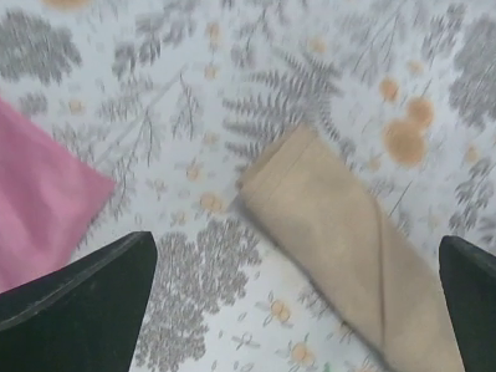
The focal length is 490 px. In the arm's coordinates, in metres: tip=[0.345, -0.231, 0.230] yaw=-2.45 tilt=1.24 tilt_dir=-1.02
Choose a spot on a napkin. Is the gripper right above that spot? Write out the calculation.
Napkin: pixel (300, 190)
Going straight down, the gripper lands at: (178, 306)
Gap right in the image ≈ 0.079 m
Gap up in the image ≈ 0.086 m
Image right, in the arm's axes = (cos(yaw), sin(yaw)) = (cos(-2.45), sin(-2.45)) = (-0.770, -0.638)
Image up, in the arm's axes = (-sin(yaw), cos(yaw)) = (0.638, -0.770)
Move = gap right × image right + gap up × image up = 0.079 × (-0.770, -0.638) + 0.086 × (0.638, -0.770) = (-0.006, -0.117) m
Target = tip + move = (0.345, -0.231) + (-0.006, -0.117) = (0.339, -0.348) m
Length of the move = √((-0.006)² + (-0.117)²) = 0.117 m
Lined up (within 0.02 m)? 0.117 ≥ 0.02, so no
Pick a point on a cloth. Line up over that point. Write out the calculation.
Cloth: pixel (4, 203)
Going straight down, the gripper lands at: (178, 306)
Gap right in the image ≈ -0.116 m
Gap up in the image ≈ 0.057 m
Image right, in the arm's axes = (cos(yaw), sin(yaw)) = (cos(-2.45), sin(-2.45)) = (-0.770, -0.638)
Image up, in the arm's axes = (-sin(yaw), cos(yaw)) = (0.638, -0.770)
Move = gap right × image right + gap up × image up = -0.116 × (-0.770, -0.638) + 0.057 × (0.638, -0.770) = (0.126, 0.030) m
Target = tip + move = (0.345, -0.231) + (0.126, 0.030) = (0.471, -0.201) m
Length of the move = √(0.126² + 0.030²) = 0.130 m
Lined up to begin with (within 0.02 m)? 0.130 ≥ 0.02, so no
